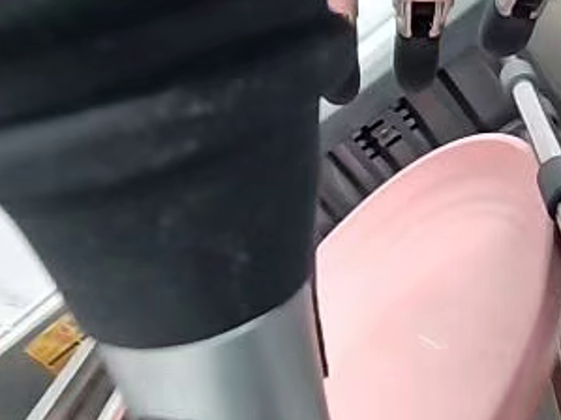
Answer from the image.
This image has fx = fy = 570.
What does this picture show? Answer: A close-up view from a robot's wrist or gripper shows a large black and silver part in front of a smooth pink dish and a dark slotted surface.
Report the point-to-point distance between the spot at (222, 94) and the pink plate at (441, 314). Answer: About 0.187m.
What's the distance to the pink plate at (441, 314) from the camera position? Answer: Around 0.217m.
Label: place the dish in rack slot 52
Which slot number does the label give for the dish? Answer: Slot 52
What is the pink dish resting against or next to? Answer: It is next to a dark surface with slots and ridges.
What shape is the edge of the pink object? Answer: Its edge is curved and rounded.
